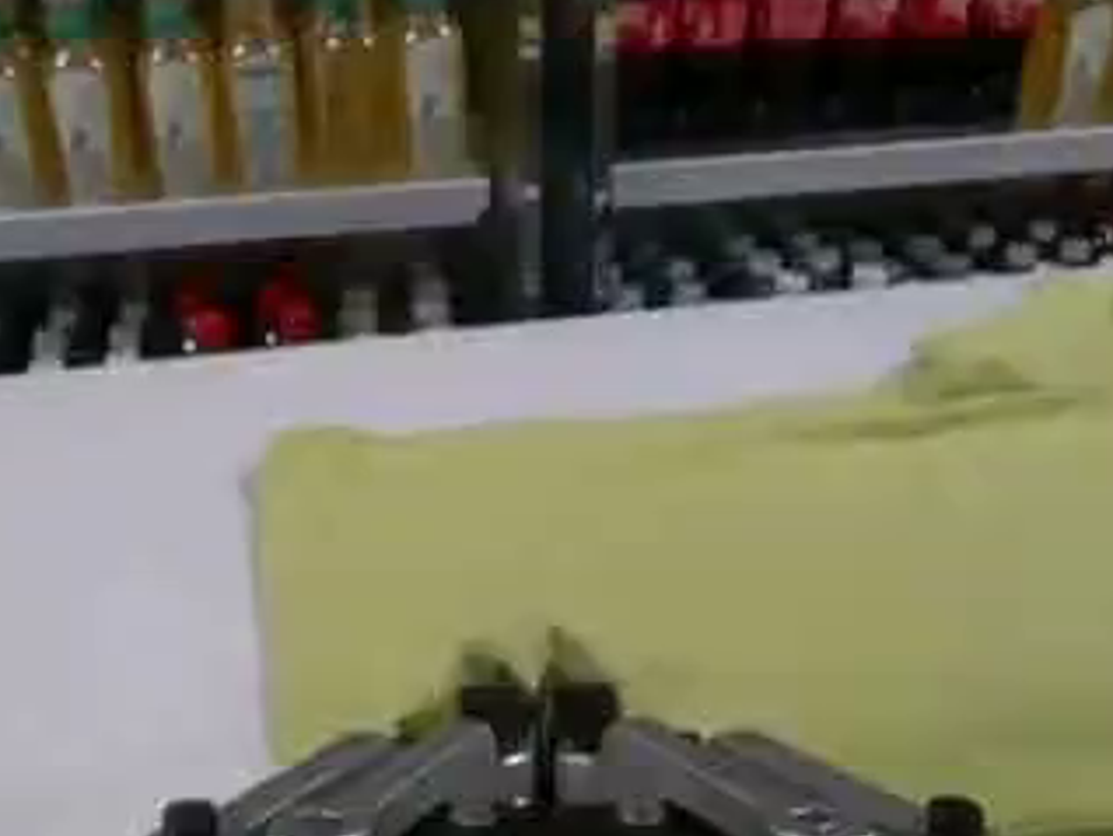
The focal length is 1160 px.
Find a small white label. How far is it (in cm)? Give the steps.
Position in the image: (78, 85)
Endpoints: (78, 70), (87, 199)
Span in pixels = √((87 - 78)² + (199 - 70)²) = 129 px
Actual span ≈ 10.6 cm
Distance from the camera = focal length × actual span / span in pixels = 1160 × 10.6 / 129 = 95.3 cm
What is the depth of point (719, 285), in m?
1.208
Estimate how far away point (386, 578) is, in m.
0.361
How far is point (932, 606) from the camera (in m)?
0.341
